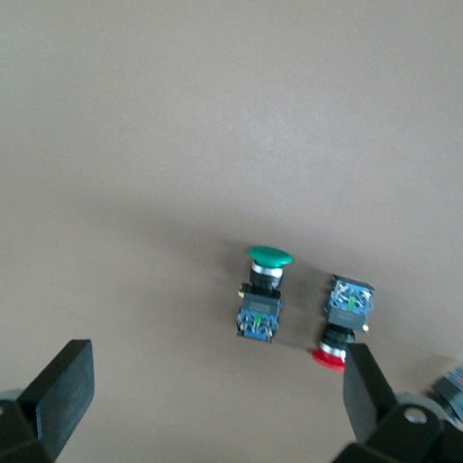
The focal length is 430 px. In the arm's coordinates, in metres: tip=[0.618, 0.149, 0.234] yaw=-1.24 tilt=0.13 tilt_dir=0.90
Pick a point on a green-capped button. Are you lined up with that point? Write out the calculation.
Green-capped button: pixel (266, 256)
Spot straight below the gripper: (254, 264)
Offset right in the picture ≈ 0.011 m
Offset up in the picture ≈ 0.007 m
Picture right, in the arm's axes = (cos(yaw), sin(yaw)) = (cos(-1.24), sin(-1.24)) = (0.325, -0.946)
Picture up, in the arm's axes = (-sin(yaw), cos(yaw)) = (0.946, 0.325)
Move = offset right × picture right + offset up × picture up = 0.011 × (0.325, -0.946) + 0.007 × (0.946, 0.325) = (0.010, -0.008) m
New position = tip + move = (0.618, 0.149) + (0.010, -0.008) = (0.628, 0.141) m
Distance to move = √(0.010² + (-0.008)²) = 0.013 m
Lined up (within 0.02 m)? 0.013 < 0.02, so yes
